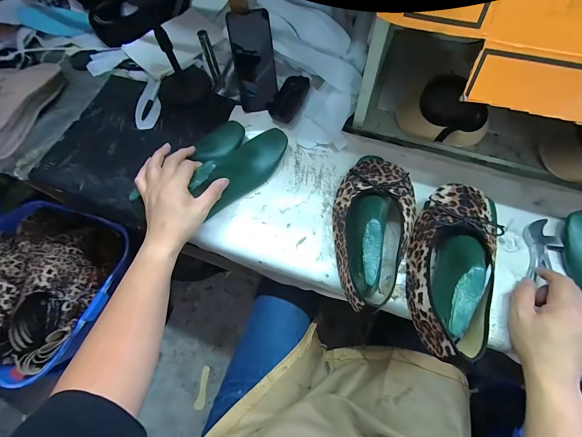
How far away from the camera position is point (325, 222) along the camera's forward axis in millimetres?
450

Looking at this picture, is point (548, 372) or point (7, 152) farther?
point (7, 152)

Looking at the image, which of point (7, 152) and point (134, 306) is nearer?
point (134, 306)

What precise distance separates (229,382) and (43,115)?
2.171ft

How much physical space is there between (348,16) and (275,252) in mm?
483

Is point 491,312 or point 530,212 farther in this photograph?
point 530,212

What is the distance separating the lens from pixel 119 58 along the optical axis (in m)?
0.618

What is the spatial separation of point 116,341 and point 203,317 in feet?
2.854

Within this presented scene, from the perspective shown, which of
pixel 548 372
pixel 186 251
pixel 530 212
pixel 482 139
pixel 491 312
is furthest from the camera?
pixel 186 251

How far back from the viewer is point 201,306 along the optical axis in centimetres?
115.9

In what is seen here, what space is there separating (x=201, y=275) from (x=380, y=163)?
3.389 feet

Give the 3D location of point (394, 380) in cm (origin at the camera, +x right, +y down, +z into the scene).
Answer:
(17.9, 27.9, 45.4)

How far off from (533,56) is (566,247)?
0.295 m

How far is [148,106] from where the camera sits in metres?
0.565

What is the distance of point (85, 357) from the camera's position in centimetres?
31.1

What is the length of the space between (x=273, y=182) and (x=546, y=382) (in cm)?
45.4

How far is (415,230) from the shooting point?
414 mm

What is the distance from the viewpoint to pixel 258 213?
45.8 cm

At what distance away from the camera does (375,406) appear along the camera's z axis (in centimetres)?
44.9

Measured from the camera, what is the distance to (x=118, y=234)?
0.844 metres

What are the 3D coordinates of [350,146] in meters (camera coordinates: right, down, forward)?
(0.116, -0.140, 0.506)

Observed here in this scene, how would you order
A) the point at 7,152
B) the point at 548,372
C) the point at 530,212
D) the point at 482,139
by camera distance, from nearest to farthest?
the point at 548,372
the point at 530,212
the point at 482,139
the point at 7,152

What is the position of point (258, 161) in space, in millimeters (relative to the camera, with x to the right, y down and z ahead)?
(-57, -100, 460)
